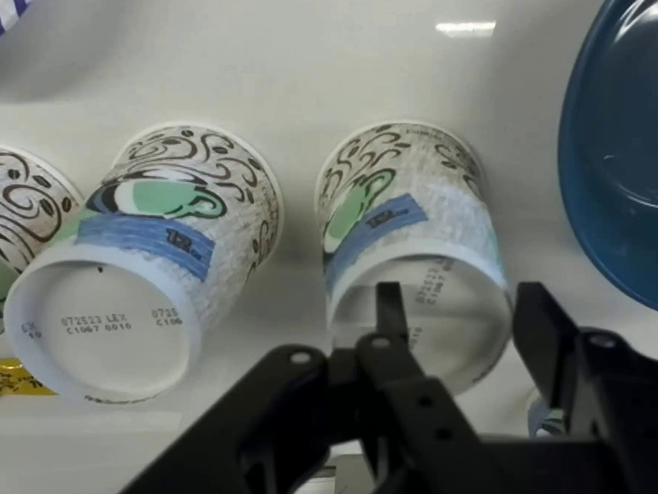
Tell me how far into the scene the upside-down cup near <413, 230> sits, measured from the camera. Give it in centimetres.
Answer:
~18 cm.
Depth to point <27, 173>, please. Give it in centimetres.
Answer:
~27 cm.
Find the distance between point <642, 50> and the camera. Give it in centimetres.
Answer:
~23 cm.
